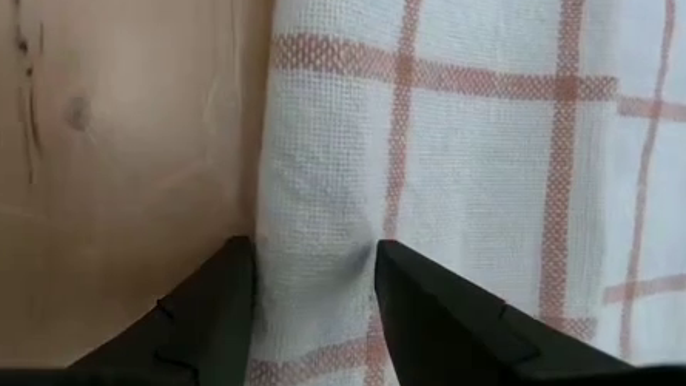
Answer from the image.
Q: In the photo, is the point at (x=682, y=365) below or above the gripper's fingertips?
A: Below
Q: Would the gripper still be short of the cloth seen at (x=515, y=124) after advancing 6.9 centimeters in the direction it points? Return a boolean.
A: False
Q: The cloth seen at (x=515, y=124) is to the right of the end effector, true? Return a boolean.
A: True
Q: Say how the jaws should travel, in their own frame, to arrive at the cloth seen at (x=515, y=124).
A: 5.4 centimeters right / 2.3 centimeters up / 3.4 centimeters forward
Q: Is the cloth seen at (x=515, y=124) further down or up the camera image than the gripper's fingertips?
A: Up
